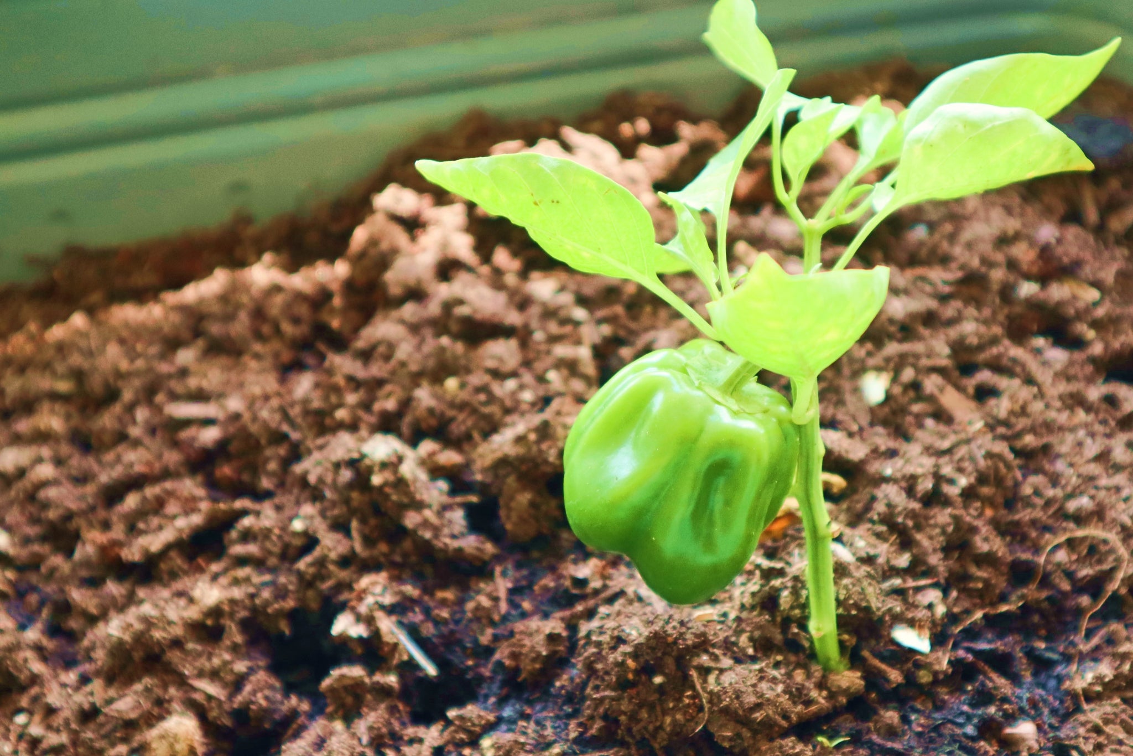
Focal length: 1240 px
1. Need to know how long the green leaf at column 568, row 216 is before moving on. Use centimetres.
7.8 cm
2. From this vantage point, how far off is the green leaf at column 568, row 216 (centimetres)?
28.5 cm
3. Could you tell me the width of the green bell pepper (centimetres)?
6.1 cm
